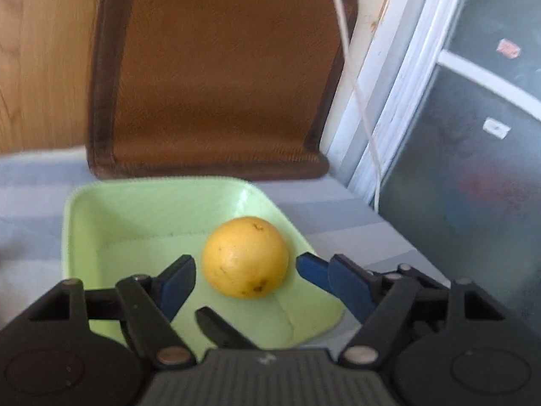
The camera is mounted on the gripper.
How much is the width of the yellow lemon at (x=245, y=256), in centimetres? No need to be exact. 6 centimetres
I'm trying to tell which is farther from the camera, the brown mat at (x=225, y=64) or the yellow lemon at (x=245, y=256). The brown mat
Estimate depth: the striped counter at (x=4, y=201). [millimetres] 245 millimetres
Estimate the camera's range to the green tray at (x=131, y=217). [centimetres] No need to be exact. 25 centimetres
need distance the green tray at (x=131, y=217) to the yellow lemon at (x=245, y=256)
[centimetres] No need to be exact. 11 centimetres
